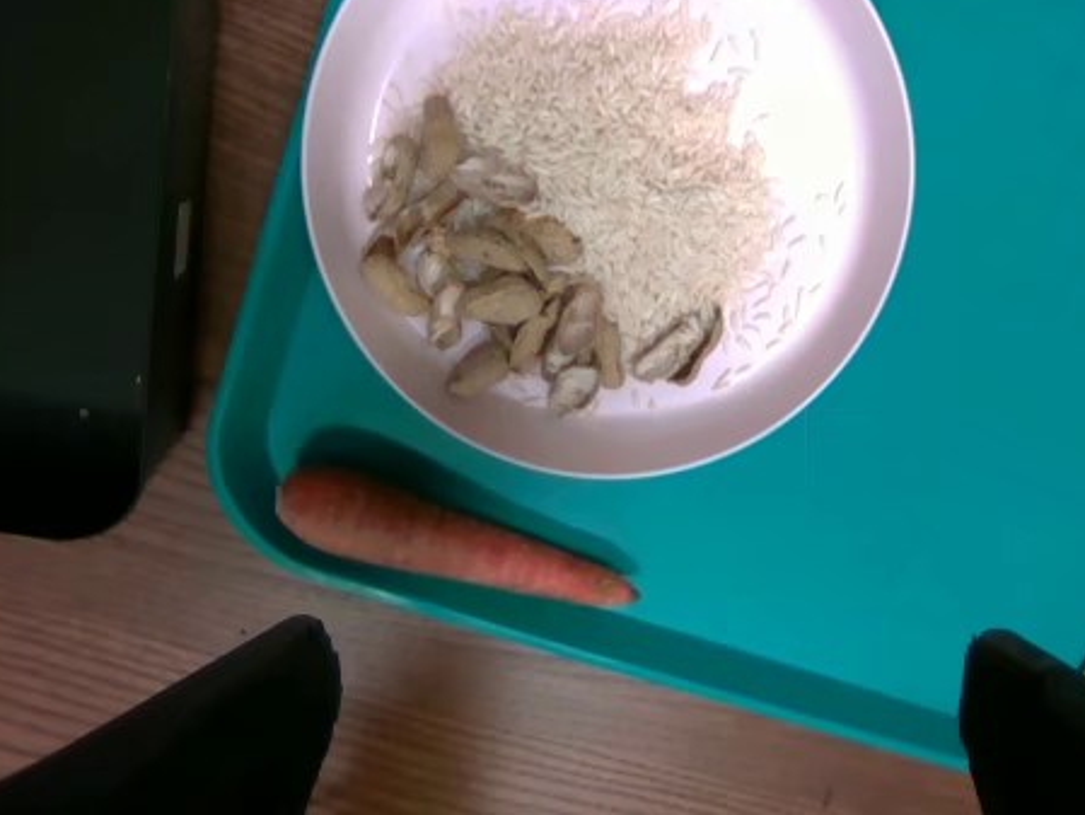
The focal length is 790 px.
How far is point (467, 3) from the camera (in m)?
0.234
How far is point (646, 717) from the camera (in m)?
0.322
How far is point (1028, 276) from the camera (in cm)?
28.3
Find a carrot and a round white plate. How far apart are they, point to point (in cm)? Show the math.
Carrot: pixel (351, 516), depth: about 25.6 cm
Round white plate: pixel (803, 44), depth: about 24.5 cm
Offset across the image: about 20.9 cm
Depth offset = 25.6 - 24.5 = 1.1 cm
Straight-line distance = sqrt(offset across the image^2 + depth offset^2) = sqrt(20.9^2 + 1.1^2) = 20.9 cm
